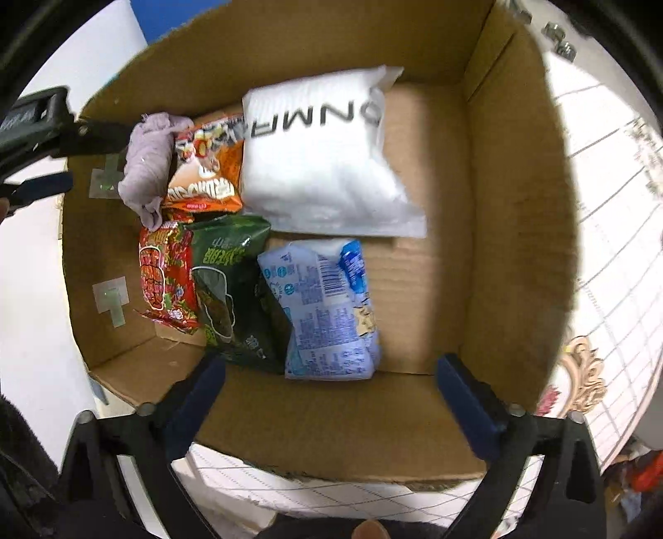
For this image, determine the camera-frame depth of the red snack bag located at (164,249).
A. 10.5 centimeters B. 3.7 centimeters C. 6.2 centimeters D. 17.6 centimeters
D

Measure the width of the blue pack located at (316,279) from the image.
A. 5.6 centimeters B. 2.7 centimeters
A

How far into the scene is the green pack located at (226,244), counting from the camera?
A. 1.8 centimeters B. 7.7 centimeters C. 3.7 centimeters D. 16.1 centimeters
D

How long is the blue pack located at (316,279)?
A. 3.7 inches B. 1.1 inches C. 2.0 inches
A

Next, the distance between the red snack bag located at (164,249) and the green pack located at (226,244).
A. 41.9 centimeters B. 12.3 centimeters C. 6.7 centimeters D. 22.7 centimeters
C

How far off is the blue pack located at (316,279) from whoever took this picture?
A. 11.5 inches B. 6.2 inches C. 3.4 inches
B

